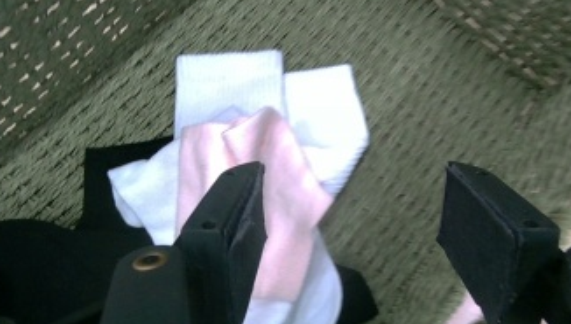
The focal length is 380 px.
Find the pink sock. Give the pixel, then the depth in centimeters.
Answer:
[274, 184], 19.9 centimeters

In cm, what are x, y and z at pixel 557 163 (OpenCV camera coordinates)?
(13.2, 0.1, 17.3)

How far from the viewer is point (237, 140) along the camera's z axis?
6.88 inches

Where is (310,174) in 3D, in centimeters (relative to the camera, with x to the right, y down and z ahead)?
(1.5, 0.7, 22.0)

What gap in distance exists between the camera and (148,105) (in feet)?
0.84

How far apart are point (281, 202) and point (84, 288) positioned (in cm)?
11.7

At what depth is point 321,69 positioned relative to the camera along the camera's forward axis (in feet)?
0.85

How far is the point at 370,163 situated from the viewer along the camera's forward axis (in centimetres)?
25.6

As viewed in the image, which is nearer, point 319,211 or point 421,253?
point 319,211

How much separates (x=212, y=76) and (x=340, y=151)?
97 millimetres

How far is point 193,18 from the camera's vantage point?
275mm

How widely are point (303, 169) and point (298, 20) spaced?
0.13 metres

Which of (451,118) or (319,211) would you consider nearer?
(319,211)

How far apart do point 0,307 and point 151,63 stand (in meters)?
0.16

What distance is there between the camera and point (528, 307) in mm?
69

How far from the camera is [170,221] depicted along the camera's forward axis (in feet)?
0.71

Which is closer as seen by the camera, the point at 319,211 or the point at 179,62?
the point at 319,211

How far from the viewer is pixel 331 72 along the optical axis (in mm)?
260
